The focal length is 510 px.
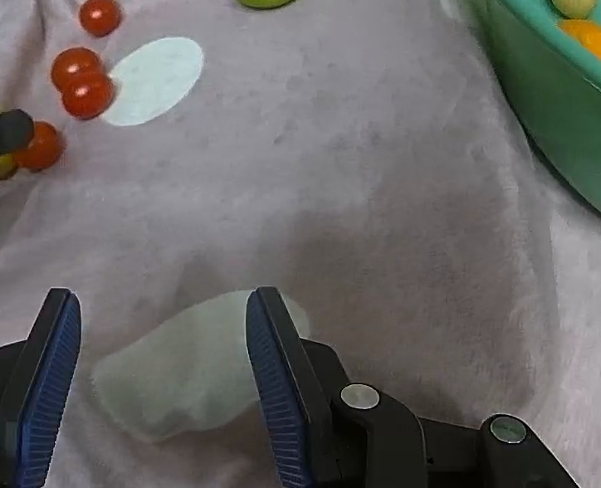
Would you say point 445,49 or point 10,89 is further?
point 10,89

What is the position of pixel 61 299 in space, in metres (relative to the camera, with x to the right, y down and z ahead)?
(-0.052, 0.013, 0.104)

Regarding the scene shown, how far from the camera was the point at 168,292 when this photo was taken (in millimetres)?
193

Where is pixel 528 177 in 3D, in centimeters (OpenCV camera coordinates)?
(7.3, -1.8, 14.9)

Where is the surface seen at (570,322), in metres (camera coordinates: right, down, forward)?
(0.090, 0.028, 0.150)

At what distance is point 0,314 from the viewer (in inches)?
7.29

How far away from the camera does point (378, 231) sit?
0.176m

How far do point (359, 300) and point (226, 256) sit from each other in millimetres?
60

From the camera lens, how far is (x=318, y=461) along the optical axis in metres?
0.076

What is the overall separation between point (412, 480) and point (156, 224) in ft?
0.565

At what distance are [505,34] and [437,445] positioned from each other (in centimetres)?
12.1

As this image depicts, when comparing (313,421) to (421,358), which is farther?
(421,358)

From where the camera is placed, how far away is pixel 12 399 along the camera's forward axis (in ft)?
0.238

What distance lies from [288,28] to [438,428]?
0.227 m

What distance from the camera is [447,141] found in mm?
169

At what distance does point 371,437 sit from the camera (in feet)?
0.250

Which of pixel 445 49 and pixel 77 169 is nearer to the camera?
pixel 445 49

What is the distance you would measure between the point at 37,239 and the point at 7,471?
0.615ft

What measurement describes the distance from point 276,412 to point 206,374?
2.12 inches

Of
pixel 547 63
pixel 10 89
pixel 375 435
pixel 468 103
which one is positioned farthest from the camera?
pixel 10 89

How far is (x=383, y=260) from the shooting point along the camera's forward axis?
16.7 cm

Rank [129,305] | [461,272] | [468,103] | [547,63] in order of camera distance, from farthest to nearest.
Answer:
[129,305] → [468,103] → [461,272] → [547,63]

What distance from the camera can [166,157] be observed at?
234mm
